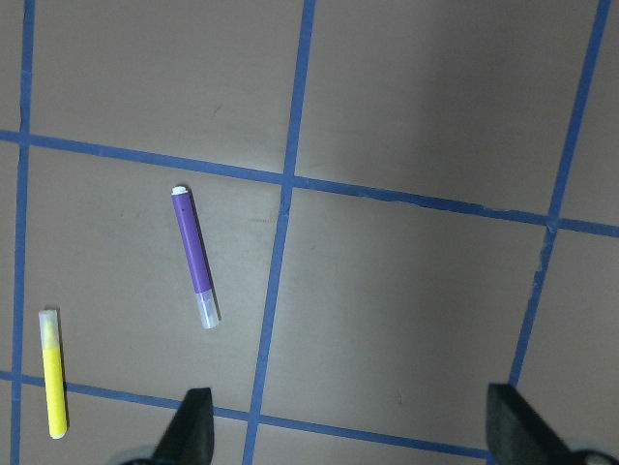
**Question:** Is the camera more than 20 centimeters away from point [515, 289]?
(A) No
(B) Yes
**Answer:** B

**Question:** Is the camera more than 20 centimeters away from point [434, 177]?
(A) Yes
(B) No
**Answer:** A

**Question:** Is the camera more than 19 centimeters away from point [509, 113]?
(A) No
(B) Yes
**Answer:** B

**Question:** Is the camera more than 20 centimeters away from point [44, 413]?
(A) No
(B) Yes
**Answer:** B

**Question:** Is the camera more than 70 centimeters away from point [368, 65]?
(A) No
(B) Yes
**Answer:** A

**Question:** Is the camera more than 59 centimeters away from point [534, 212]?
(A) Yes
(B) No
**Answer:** B

